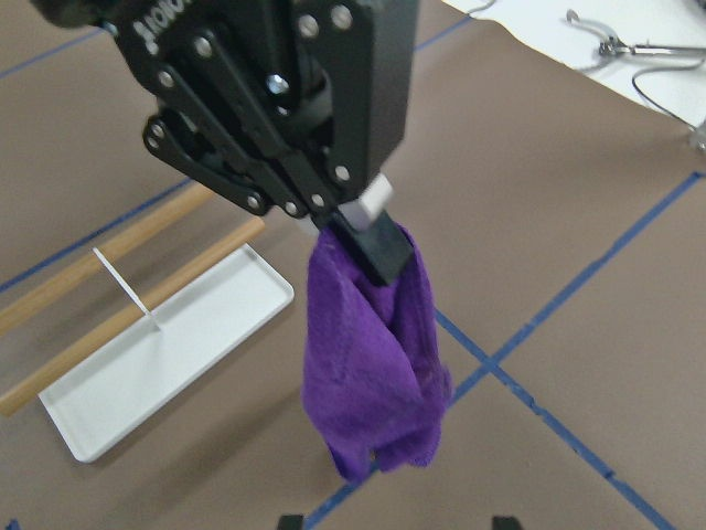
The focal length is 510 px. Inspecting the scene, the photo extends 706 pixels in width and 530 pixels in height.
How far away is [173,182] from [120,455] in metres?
0.323

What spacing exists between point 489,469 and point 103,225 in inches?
19.40

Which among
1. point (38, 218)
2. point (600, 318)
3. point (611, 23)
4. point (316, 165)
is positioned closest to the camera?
point (316, 165)

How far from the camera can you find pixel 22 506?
43.2 cm

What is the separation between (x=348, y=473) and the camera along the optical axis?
0.411 m

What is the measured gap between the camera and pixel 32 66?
78.8 centimetres

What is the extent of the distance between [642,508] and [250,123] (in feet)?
1.383

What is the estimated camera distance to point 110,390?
0.483 metres

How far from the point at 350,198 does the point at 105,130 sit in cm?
63.3

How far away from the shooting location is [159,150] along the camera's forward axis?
8.00 inches

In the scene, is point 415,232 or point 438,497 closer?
point 438,497

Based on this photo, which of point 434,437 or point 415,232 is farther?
point 415,232

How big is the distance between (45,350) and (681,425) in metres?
0.595

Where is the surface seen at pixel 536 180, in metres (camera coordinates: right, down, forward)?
(0.210, -0.095, 0.588)

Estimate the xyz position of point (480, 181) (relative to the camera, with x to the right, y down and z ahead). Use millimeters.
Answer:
(147, -95, 593)

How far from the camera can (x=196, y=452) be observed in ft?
1.467

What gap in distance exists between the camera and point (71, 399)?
0.480m

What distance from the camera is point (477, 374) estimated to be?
46.7cm

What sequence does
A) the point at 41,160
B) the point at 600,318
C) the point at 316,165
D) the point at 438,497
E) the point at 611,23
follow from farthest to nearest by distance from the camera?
the point at 611,23
the point at 41,160
the point at 600,318
the point at 438,497
the point at 316,165

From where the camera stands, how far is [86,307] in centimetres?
53.8

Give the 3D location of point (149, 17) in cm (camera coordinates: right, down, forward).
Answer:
(-6.2, -7.4, 15.3)

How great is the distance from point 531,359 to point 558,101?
36.6cm

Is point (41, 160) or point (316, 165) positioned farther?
point (41, 160)
